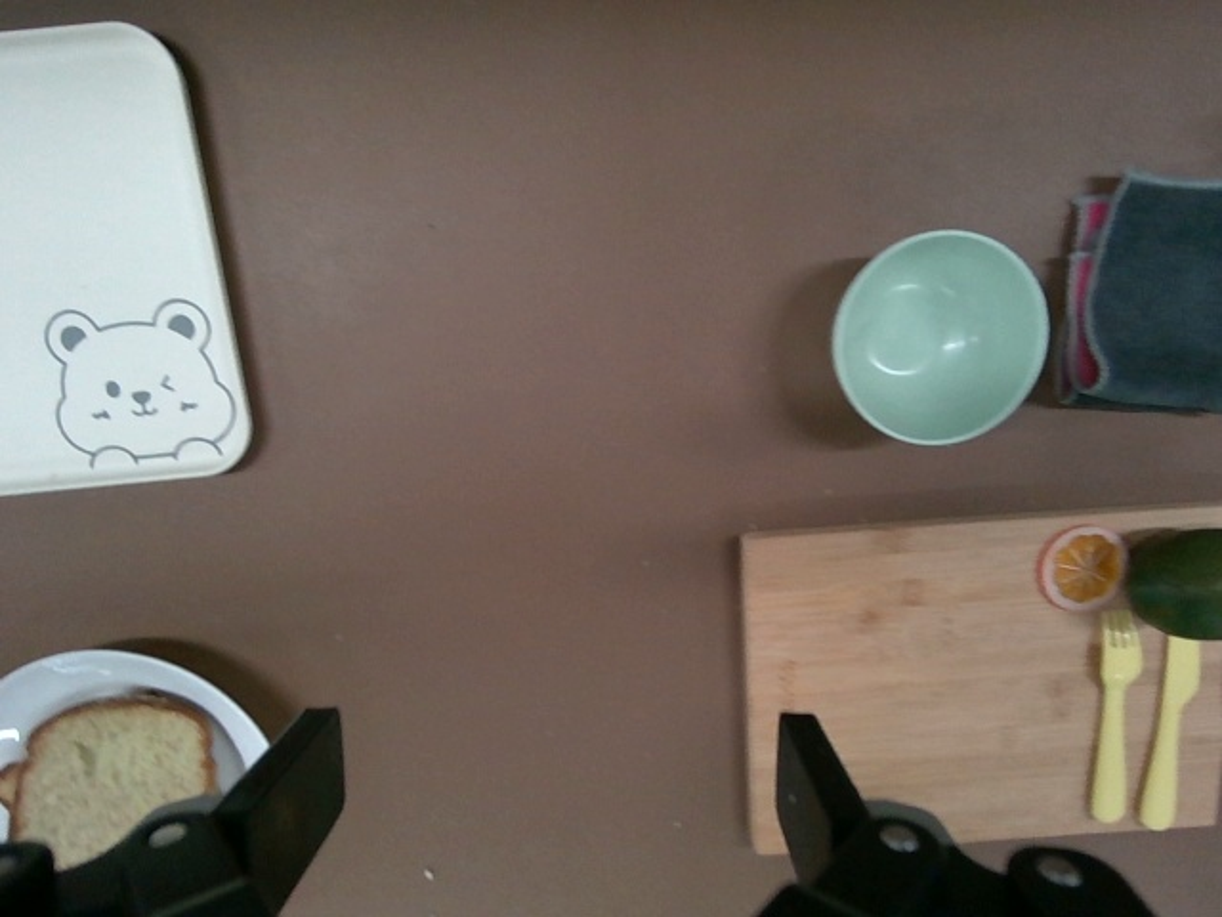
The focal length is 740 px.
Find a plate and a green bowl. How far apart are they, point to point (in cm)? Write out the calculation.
Plate: at (48, 686), depth ≈ 48.7 cm
Green bowl: at (940, 333), depth ≈ 45.2 cm
Gap in the image plane ≈ 62.0 cm
Depth gap = 48.7 − 45.2 = 3.5 cm
Total distance = √(gap in the image plane² + depth gap²) = √(62.0² + 3.5²) = 62.1 cm
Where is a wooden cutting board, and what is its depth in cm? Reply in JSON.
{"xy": [948, 682], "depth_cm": 49.9}
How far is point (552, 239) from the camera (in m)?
0.459
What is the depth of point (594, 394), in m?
0.477
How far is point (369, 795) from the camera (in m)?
0.531
